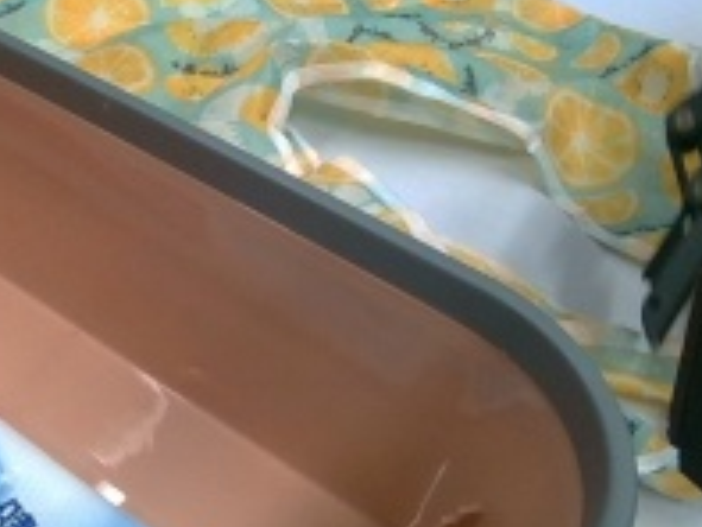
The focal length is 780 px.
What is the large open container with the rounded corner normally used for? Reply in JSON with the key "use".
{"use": "holding or storing things"}
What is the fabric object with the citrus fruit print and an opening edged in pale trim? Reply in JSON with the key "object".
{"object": "bag"}
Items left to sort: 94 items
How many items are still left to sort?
94 items
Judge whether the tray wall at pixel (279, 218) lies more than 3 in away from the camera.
yes
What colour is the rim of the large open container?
Dark grey
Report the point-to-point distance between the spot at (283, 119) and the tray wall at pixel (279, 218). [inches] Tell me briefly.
roughly 6.8 in
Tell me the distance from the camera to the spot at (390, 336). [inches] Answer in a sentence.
It's about 6.9 in away.
